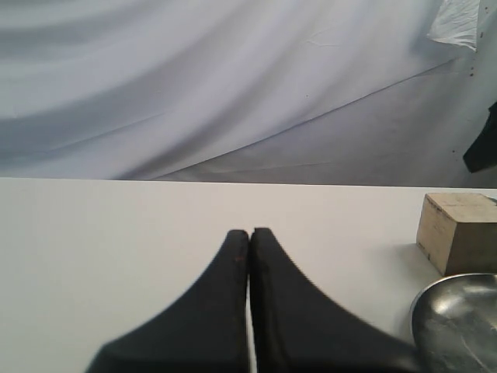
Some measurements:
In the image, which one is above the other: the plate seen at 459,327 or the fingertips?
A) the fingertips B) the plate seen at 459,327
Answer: A
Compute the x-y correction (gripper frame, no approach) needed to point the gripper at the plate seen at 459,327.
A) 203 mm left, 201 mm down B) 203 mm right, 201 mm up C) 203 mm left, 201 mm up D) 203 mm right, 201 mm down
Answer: D
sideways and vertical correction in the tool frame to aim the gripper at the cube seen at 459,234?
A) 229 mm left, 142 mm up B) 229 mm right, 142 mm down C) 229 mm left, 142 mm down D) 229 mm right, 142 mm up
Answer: B
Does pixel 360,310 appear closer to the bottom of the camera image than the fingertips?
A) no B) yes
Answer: B
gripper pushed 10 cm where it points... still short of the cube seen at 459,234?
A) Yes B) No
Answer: A
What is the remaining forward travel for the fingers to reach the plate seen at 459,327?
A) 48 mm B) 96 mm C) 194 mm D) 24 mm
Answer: C
